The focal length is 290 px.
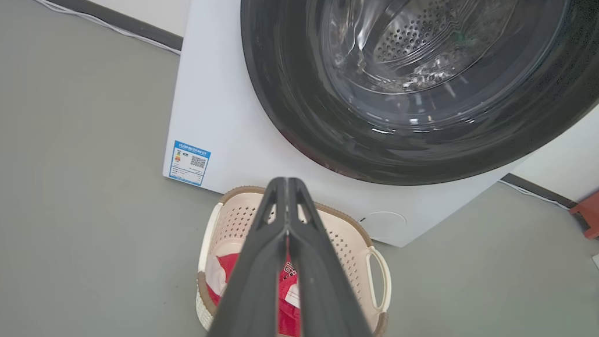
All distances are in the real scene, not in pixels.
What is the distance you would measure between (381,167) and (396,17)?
0.762 feet

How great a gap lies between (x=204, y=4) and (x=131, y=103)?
1.666ft

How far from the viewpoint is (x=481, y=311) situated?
0.73m

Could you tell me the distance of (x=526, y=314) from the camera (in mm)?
792

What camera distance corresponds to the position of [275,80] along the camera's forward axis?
387mm

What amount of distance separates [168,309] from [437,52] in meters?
0.58

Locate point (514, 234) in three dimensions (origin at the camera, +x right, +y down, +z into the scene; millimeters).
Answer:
(735, 225, 995)

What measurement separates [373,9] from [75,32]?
949mm

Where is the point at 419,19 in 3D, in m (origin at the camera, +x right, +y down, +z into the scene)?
(0.165, -0.205, 0.376)

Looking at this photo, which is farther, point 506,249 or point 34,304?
point 506,249

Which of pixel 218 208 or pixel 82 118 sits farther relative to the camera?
pixel 82 118

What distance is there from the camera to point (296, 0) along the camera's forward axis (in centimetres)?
31.8

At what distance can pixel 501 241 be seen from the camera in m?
0.94

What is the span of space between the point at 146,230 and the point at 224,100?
29.8 cm

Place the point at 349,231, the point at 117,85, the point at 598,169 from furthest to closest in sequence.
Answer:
the point at 598,169
the point at 117,85
the point at 349,231

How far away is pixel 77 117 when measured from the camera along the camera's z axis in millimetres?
636

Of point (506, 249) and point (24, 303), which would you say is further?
point (506, 249)

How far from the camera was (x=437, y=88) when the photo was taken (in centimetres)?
44.2

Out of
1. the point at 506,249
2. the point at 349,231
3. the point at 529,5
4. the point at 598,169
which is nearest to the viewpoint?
the point at 529,5

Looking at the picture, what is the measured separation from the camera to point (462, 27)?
37.9cm

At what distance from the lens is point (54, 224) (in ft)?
1.57

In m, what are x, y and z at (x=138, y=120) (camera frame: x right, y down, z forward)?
(-0.410, -0.122, 0.701)

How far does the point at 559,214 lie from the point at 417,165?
1.22 m
